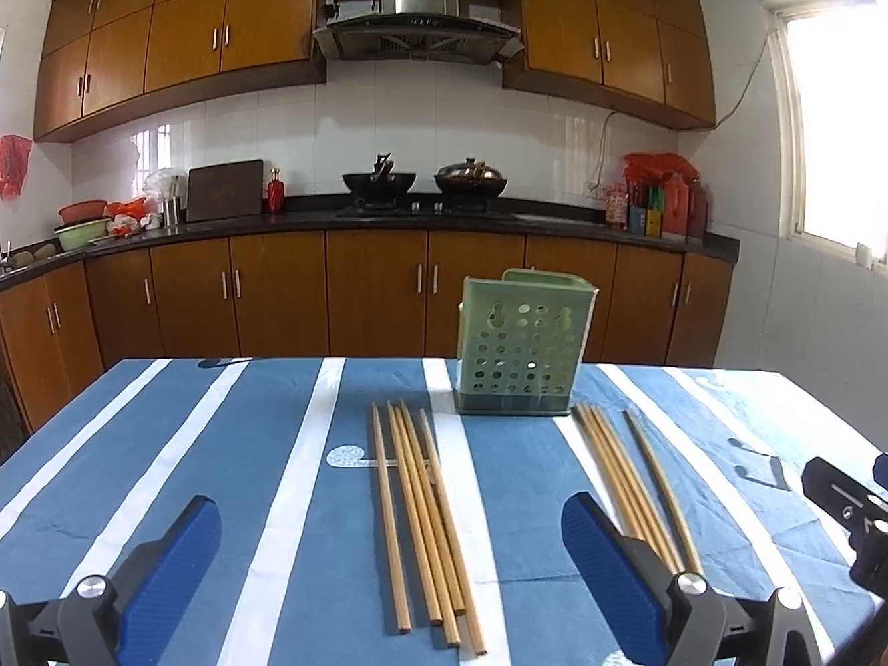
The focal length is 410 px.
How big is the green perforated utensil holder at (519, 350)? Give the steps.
True size ≈ 15.8 cm
Edges: (522, 415), (530, 269)
Size in the image = √((530 − 522)² + (415 − 269)²) = 146 px
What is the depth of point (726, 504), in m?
0.275
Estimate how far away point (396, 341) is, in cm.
163.6
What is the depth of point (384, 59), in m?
1.577
